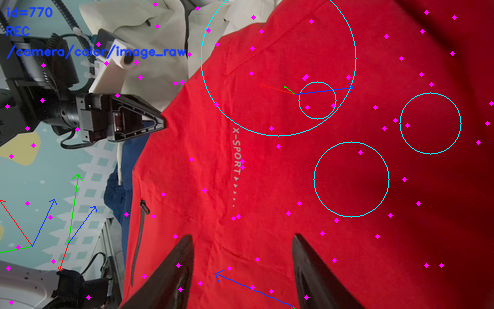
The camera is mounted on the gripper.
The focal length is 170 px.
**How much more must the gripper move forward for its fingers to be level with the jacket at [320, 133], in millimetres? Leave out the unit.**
72

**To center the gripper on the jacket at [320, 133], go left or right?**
right

